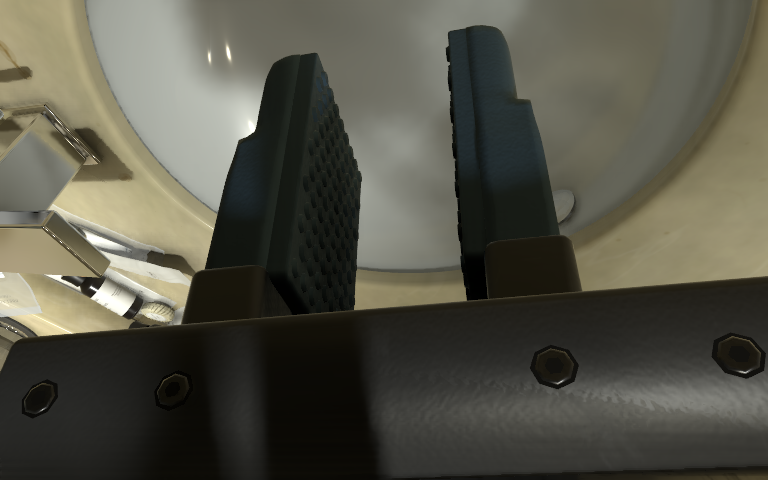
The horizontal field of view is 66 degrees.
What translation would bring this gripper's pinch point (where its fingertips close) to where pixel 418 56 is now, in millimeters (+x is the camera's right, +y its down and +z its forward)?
(24, -120, 349)

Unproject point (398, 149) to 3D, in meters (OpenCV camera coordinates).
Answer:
(0.013, -0.082, 0.535)

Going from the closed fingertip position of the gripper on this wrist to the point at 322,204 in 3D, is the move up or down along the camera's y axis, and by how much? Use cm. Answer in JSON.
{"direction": "down", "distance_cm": 2.1}

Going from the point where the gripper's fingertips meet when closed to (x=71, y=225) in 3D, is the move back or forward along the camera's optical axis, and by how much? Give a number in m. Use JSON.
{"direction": "forward", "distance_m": 0.236}

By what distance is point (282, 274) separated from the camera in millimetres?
86

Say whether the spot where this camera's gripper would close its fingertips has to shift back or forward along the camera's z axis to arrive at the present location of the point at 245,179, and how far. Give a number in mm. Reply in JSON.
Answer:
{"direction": "back", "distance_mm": 31}

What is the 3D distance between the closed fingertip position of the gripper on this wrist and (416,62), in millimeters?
373

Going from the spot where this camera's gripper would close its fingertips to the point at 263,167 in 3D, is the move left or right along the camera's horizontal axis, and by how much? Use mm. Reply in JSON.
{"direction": "left", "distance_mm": 23}

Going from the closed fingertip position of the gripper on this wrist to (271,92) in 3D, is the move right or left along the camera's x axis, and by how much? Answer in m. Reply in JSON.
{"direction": "left", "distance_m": 0.024}

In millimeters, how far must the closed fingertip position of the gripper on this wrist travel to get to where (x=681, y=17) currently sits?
280

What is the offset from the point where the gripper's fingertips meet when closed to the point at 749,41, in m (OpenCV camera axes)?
(0.163, -0.063, 0.142)

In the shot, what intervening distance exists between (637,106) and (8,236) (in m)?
0.41

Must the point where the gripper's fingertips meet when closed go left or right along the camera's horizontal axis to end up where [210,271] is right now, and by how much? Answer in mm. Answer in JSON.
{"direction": "left", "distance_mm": 28}

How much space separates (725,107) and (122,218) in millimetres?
503

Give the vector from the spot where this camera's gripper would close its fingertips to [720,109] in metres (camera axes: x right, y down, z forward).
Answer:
(0.168, -0.039, 0.174)

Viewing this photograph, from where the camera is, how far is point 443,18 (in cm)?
44.6

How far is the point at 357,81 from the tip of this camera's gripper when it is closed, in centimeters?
40.1

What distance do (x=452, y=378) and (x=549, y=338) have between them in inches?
0.45

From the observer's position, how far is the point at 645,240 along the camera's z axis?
390mm

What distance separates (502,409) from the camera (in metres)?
0.06
